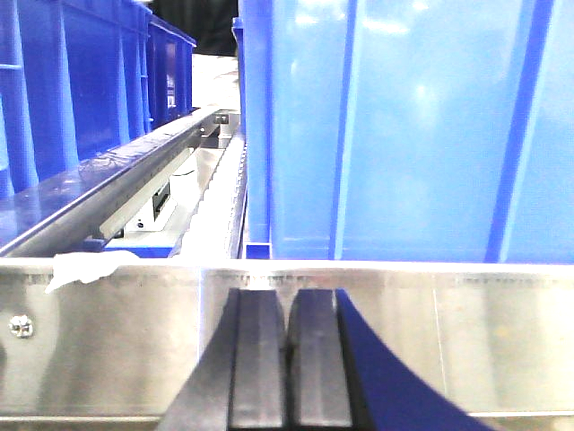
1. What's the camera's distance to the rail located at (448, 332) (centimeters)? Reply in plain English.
19.7 centimetres or so.
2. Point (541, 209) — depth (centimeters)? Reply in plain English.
That's 20.9 centimetres.
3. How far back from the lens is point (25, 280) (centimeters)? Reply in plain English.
18.1 centimetres from the camera.
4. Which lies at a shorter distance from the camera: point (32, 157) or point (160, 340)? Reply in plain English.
Point (160, 340) is nearer.
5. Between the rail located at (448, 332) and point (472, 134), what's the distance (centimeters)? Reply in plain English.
The distance is about 8.8 centimetres.
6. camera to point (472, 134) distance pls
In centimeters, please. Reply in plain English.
That's 19.7 centimetres.
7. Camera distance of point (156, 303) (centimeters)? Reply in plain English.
About 18.6 centimetres from the camera.
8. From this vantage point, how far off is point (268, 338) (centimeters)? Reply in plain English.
Depth: 8.9 centimetres.
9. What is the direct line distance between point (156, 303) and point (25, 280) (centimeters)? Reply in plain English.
It comes to 5.2 centimetres.
